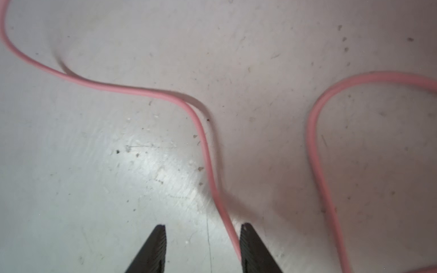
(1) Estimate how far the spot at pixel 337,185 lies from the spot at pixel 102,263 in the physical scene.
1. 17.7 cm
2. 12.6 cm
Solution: 1
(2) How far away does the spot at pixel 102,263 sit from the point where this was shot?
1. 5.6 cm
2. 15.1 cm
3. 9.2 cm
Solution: 2
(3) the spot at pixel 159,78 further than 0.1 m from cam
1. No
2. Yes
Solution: 2
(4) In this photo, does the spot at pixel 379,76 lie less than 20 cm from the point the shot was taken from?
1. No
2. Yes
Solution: 2
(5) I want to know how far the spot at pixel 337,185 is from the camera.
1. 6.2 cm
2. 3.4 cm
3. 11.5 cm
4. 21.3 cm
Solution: 3
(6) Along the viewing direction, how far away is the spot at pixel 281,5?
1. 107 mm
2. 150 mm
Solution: 1
